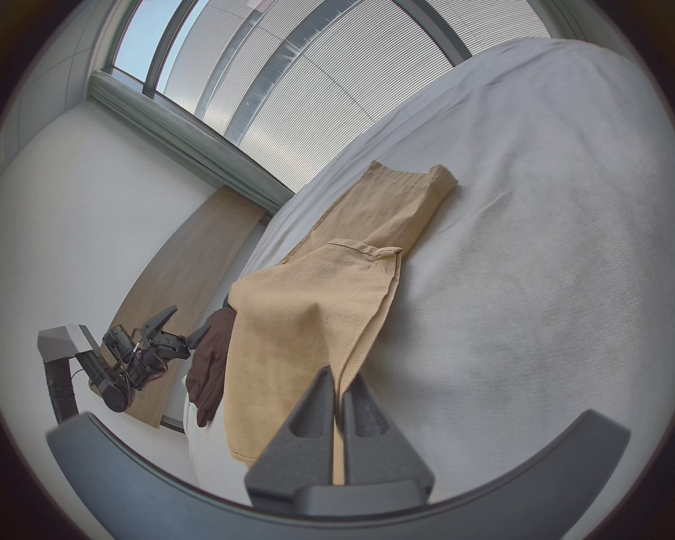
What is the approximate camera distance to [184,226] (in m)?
0.886

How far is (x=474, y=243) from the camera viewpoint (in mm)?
112

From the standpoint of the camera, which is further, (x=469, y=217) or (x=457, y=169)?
(x=457, y=169)

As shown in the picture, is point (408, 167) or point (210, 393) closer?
point (408, 167)

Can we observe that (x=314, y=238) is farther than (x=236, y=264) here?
No

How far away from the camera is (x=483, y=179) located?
0.414 feet

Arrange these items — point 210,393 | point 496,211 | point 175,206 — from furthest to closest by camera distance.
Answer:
1. point 175,206
2. point 210,393
3. point 496,211

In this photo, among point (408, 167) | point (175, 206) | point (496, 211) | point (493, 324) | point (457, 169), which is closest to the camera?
point (493, 324)

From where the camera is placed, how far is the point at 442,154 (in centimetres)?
19.4

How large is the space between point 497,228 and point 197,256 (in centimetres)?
120.7

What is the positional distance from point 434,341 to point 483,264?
0.060 metres

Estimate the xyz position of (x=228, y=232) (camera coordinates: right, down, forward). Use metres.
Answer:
(-0.712, -0.244, 1.076)

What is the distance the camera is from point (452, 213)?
13.9cm

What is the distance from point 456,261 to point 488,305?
0.040m

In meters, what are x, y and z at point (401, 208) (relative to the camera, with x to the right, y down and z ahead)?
(0.075, -0.071, 0.199)

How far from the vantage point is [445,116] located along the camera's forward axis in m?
0.246

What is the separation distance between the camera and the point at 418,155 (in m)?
0.241

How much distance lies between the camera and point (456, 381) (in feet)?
0.263

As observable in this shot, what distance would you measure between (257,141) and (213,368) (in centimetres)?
135.1

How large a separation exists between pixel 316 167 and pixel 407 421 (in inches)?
52.87

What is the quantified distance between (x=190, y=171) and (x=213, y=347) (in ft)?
4.698

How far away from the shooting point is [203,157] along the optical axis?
3.166ft

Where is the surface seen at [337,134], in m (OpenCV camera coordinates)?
(0.003, -0.844, 0.975)
